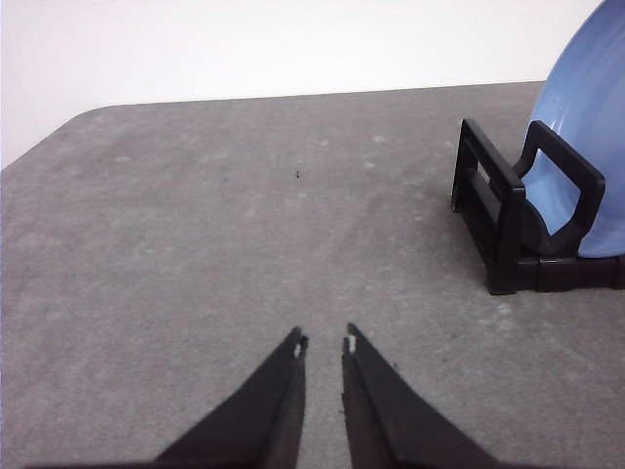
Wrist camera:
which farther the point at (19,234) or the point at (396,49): The point at (396,49)
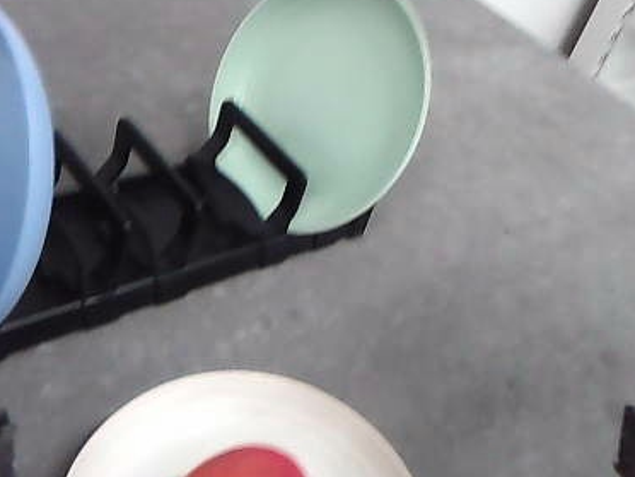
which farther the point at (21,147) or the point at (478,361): The point at (478,361)
